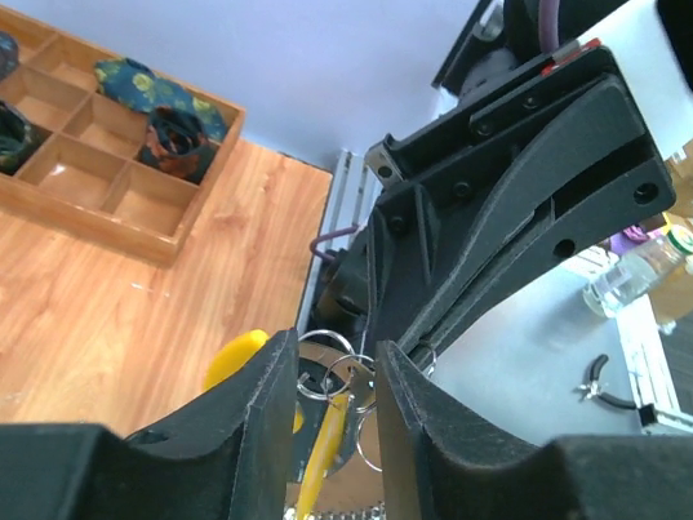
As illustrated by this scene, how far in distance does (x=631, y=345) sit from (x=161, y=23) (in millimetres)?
844

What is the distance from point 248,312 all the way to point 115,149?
27.7 centimetres

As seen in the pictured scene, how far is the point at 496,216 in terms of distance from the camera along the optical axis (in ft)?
0.542

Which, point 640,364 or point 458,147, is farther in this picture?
point 640,364

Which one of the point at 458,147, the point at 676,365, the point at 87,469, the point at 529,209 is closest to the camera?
the point at 87,469

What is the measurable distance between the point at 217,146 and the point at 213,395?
0.594 m

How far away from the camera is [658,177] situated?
6.64 inches

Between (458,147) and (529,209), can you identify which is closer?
(529,209)

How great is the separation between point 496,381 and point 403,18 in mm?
479

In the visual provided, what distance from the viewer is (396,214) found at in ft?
0.681

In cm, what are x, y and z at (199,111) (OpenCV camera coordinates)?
(-20.1, -20.2, 69.2)

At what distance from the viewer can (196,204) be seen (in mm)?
584

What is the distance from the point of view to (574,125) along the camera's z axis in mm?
162

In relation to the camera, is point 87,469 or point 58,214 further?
point 58,214

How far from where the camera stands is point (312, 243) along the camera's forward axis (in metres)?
0.644

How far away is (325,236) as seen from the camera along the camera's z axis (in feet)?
2.130

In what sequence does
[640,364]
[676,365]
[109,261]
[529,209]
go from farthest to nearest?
[676,365]
[640,364]
[109,261]
[529,209]

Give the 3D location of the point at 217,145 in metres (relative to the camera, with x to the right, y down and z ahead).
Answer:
(-0.165, -0.146, 0.646)

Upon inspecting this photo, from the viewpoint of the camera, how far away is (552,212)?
173 millimetres

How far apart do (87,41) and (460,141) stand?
651 mm

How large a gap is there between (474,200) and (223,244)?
18.60 inches

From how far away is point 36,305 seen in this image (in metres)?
0.490

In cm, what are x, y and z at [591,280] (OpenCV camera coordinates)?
(39.7, 3.4, 82.0)
